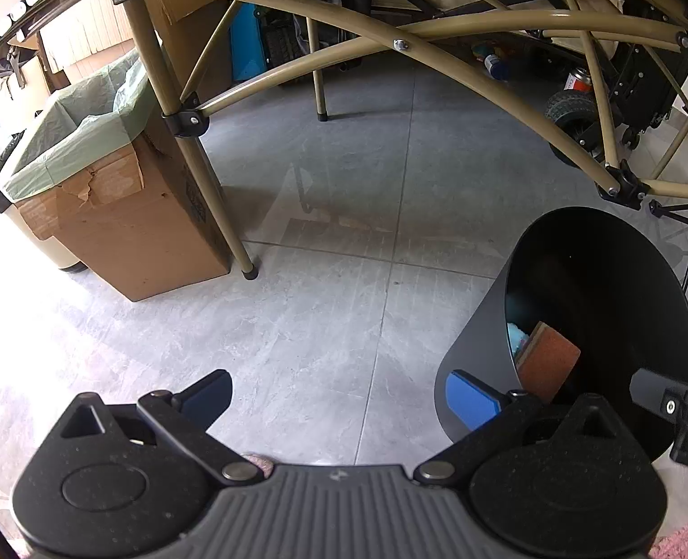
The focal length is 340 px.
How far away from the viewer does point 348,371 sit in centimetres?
46.0

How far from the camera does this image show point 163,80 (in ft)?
0.734

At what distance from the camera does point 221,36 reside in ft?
0.935

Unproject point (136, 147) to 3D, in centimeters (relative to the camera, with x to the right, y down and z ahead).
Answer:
(-21.5, -13.9, 28.2)

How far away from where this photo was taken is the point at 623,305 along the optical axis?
0.271 meters

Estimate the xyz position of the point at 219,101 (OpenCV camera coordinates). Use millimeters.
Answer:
(-106, -154, 247)

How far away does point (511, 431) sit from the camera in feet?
0.232

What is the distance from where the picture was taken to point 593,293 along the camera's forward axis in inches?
12.12

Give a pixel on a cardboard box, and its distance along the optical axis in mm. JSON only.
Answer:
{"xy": [130, 223], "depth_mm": 371}

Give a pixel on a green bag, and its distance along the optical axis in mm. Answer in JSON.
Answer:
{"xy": [85, 133], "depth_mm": 236}

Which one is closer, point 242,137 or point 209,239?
point 209,239

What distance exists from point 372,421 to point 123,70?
0.636 m

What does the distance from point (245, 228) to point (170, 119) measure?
0.337m

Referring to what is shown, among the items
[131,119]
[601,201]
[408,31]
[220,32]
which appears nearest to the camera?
[408,31]

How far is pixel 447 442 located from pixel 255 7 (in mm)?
939

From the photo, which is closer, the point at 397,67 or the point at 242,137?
the point at 242,137

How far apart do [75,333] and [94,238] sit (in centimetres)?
28.8

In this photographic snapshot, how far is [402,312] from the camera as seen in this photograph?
1.626 feet

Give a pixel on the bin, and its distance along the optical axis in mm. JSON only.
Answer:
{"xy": [477, 349], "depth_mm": 246}

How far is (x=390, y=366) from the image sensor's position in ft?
1.507
